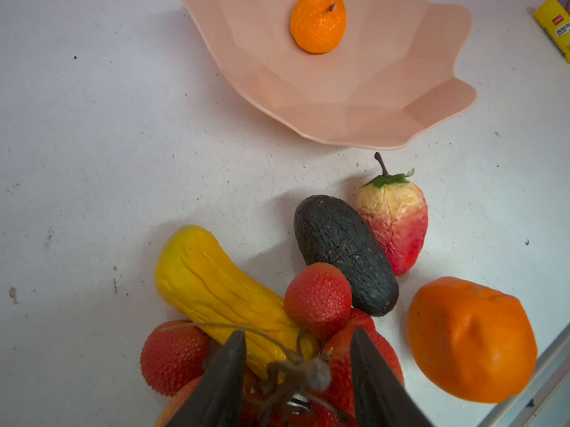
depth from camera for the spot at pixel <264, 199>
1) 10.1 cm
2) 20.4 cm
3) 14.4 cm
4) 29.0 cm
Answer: 2
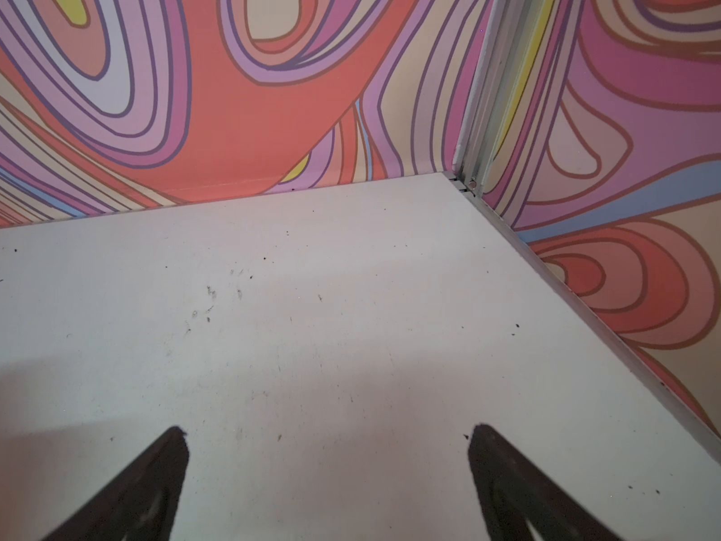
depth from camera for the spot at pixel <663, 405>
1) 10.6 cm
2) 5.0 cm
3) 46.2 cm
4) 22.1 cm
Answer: 4
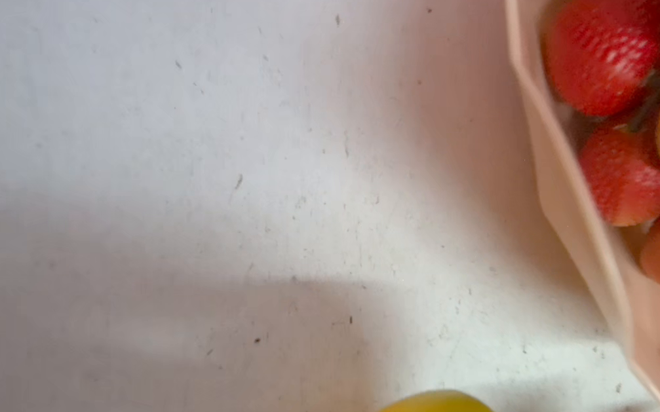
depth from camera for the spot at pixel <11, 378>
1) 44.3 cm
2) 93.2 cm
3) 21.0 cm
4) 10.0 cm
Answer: 4
